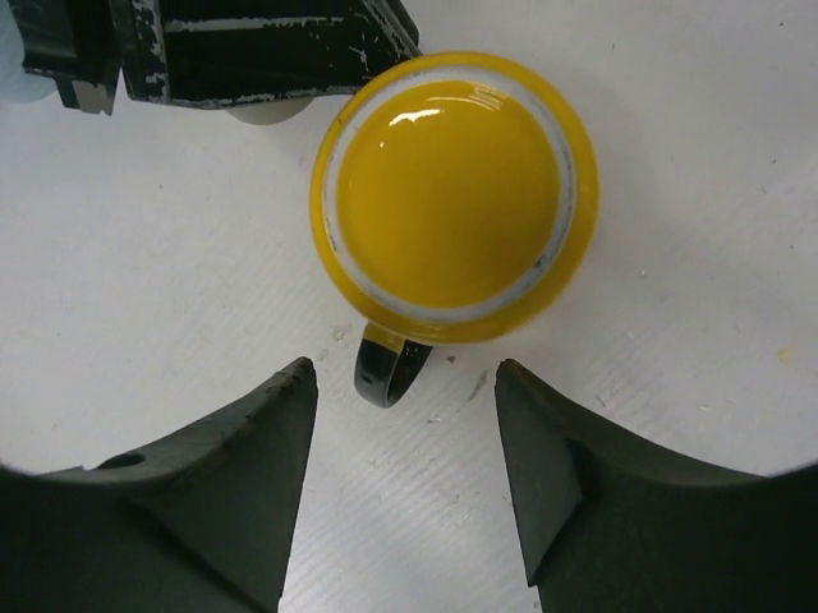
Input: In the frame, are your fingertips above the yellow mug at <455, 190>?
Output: no
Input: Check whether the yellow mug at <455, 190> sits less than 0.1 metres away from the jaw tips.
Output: yes
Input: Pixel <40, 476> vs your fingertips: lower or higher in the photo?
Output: lower
